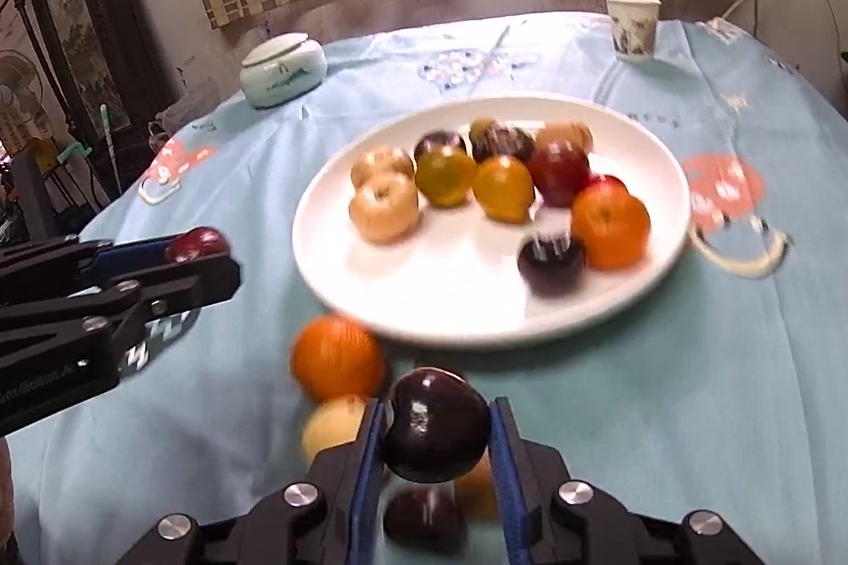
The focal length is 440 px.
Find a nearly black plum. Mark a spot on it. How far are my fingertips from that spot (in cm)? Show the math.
Where the fingertips would meet: pixel (443, 422), depth: about 12.9 cm
Nearly black plum: pixel (436, 438), depth: about 10.8 cm
Forward = object depth - fingertip depth = 10.8 - 12.9 = -2.1 cm
Right of the fingertips: about -0.2 cm
Down from the fingertips: about -0.2 cm
Distance = sqrt(forward^2 + right^2 + down^2) = sqrt((-2.1)^2 + (-0.2)^2 + (-0.2)^2) = 2.1 cm
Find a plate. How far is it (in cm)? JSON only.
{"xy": [447, 284], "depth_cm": 24.9}
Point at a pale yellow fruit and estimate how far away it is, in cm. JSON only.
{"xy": [333, 425], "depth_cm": 17.2}
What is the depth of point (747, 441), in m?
0.153
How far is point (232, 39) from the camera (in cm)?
120.1
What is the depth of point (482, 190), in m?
0.265
